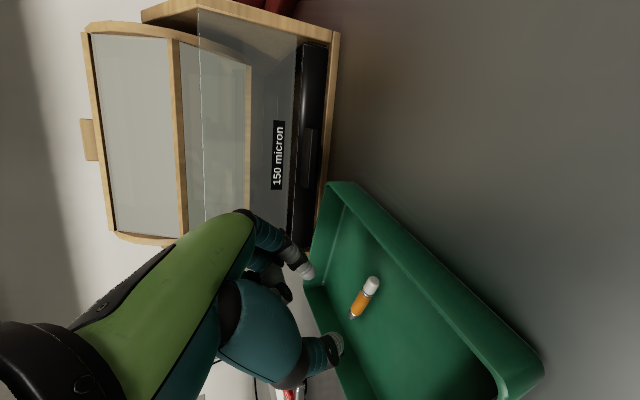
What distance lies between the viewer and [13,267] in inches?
21.12

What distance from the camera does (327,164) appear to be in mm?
273

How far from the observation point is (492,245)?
0.387 ft

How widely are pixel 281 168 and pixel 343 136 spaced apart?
0.072 m

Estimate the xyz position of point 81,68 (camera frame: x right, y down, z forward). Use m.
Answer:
(-0.490, -0.270, 0.497)

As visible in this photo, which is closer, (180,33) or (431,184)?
(431,184)

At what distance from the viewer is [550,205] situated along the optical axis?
0.097 meters

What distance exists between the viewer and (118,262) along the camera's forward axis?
2.025 feet

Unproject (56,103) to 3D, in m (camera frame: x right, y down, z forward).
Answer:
(-0.540, -0.198, 0.495)

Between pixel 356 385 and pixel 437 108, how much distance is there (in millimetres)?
220

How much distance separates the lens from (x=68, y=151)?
1.714 ft

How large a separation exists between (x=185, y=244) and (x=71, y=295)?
2.549 ft

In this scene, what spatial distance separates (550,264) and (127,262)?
804 millimetres

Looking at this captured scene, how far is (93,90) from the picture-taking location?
0.219 metres

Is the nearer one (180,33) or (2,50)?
(180,33)

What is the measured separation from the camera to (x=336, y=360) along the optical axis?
139 mm

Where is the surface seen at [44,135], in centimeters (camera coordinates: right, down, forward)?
(-57.1, -13.4, 50.1)

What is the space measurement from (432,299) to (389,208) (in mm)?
81

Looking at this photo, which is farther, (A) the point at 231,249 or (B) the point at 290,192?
(B) the point at 290,192

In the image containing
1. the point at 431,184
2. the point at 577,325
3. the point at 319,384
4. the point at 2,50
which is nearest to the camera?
the point at 577,325

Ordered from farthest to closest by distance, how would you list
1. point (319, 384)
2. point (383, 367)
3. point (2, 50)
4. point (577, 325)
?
point (2, 50) > point (319, 384) > point (383, 367) > point (577, 325)

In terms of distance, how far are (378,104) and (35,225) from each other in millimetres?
766

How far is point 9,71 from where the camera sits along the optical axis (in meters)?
0.458
